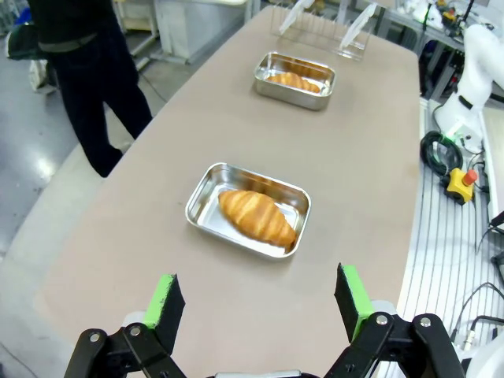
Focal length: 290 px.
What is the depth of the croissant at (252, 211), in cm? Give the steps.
True size ≈ 13.1 cm
Endpoints: (232, 191), (287, 246)
Apparent size = √((287 - 232)² + (246 - 191)²) = 78 px
Depth = focal length · true size / apparent size = 290 · 13.1 / 78 = 48.7 cm
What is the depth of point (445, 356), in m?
0.069
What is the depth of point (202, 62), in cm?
216.2
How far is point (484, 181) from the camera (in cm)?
73.6
